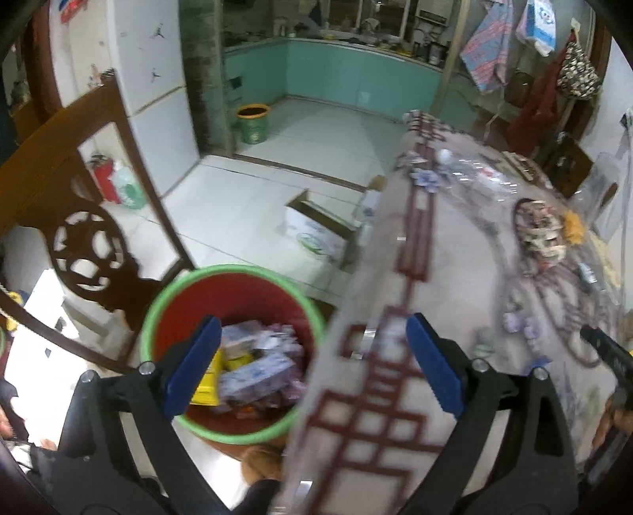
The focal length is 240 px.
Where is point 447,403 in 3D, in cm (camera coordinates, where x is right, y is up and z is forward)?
(4.7, -5.5, 6.4)

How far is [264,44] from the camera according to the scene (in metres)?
1.60

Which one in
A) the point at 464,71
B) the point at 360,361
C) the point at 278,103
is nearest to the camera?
the point at 360,361

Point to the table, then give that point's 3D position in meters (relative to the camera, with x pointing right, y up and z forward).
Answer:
[454,258], at (0.185, -0.012, 0.286)

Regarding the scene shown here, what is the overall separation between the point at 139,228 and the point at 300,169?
1128 millimetres

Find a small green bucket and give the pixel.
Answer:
[253, 123]

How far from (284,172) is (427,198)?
1341 millimetres

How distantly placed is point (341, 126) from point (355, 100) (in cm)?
55.7

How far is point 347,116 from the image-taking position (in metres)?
2.24

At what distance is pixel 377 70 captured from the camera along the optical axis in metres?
1.93

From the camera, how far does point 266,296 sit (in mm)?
379

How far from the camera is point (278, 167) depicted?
1591mm

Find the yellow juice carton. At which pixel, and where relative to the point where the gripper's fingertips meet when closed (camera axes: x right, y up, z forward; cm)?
(209, 380), offset (-13.8, -13.7, 13.3)

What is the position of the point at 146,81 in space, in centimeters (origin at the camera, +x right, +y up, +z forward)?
(-89.6, 88.3, 82.0)

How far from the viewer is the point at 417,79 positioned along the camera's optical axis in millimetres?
1857

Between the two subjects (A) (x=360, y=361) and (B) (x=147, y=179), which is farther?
(B) (x=147, y=179)

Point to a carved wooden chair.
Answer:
(91, 245)

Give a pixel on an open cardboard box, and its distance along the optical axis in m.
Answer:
(317,229), 1.074 m

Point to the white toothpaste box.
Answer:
(257, 370)

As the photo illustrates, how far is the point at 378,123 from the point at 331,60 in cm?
85.5

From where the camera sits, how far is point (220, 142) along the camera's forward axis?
1581 millimetres

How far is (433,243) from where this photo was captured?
0.30 m

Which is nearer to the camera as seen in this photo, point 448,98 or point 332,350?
point 332,350
